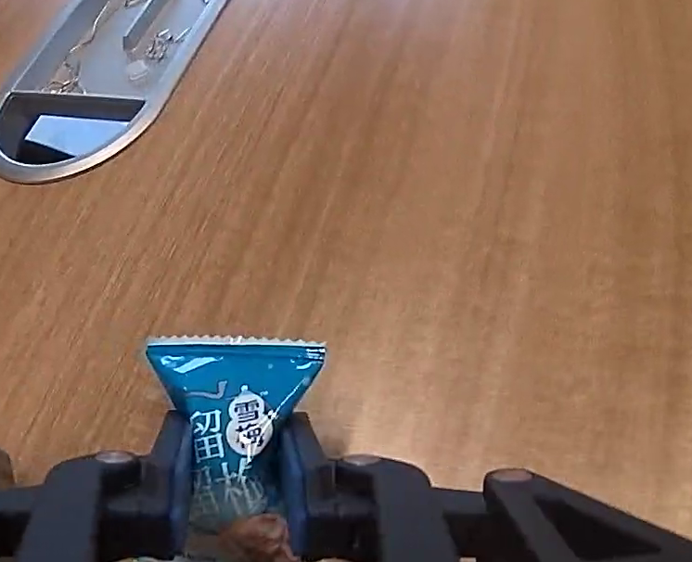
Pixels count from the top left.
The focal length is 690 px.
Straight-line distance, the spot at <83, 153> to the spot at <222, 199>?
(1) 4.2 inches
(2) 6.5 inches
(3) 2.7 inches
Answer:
(3)
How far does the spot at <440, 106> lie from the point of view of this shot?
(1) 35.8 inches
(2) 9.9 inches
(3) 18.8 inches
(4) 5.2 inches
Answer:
(2)
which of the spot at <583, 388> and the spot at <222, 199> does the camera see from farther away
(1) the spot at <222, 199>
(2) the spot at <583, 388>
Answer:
(1)
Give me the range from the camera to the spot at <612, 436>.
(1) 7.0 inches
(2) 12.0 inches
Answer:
(1)
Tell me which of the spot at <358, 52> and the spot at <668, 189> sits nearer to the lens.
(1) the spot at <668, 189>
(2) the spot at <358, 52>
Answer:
(1)
